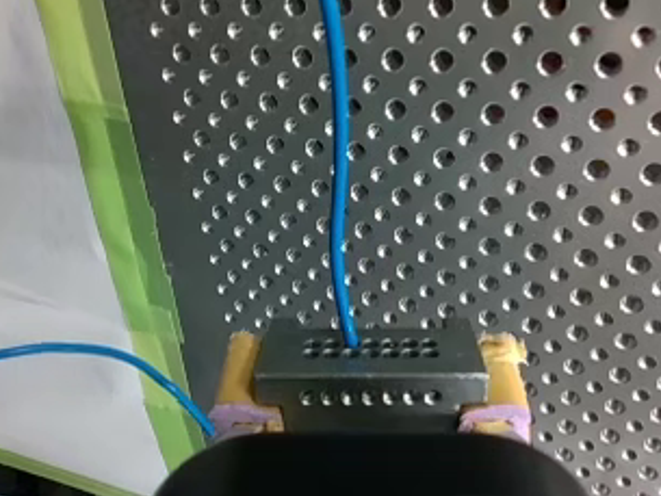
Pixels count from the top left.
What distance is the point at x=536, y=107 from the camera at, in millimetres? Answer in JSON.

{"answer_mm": 246}

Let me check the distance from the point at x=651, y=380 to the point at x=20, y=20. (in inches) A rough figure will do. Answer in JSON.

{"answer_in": 14}

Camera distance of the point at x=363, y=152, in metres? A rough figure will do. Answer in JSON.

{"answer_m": 0.29}

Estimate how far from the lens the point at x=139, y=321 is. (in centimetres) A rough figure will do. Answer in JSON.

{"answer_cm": 42}

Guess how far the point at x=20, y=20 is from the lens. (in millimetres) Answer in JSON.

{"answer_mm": 331}

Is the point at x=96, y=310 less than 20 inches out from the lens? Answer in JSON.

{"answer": true}

